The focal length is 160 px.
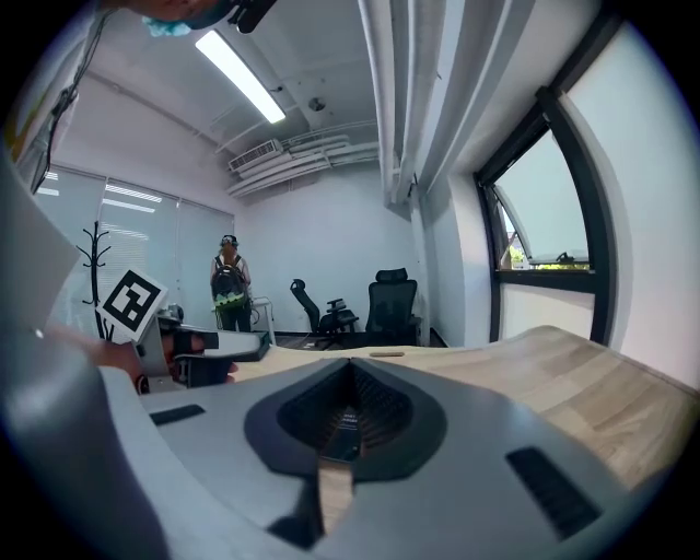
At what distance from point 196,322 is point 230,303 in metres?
1.287

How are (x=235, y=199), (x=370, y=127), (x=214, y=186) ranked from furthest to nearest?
(x=235, y=199)
(x=214, y=186)
(x=370, y=127)

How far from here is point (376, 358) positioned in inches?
19.21

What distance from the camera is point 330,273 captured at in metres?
2.441

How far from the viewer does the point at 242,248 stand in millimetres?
2788

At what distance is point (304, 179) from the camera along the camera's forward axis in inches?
99.01

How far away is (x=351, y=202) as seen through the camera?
7.710 ft

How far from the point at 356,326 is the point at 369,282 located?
0.679 metres

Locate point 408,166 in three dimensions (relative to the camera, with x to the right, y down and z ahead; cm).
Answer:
(55.1, -100.4, 128.9)

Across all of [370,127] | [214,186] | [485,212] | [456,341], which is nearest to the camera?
[485,212]

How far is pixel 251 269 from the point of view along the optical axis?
2.753 meters

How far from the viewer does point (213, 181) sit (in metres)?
2.102

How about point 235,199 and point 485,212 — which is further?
point 235,199

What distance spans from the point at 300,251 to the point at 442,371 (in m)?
2.485

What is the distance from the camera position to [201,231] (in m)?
1.996

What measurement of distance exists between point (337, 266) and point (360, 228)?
653 millimetres

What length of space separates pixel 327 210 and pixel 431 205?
1486 millimetres

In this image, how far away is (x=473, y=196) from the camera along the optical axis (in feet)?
3.512

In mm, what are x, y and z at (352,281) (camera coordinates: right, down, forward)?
(69, 65, 2375)

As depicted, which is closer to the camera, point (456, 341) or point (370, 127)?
point (456, 341)

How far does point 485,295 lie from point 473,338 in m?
0.357

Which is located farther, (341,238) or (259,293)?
(259,293)

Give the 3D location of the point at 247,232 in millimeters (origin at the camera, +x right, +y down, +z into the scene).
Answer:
(-1872, -838, 2760)
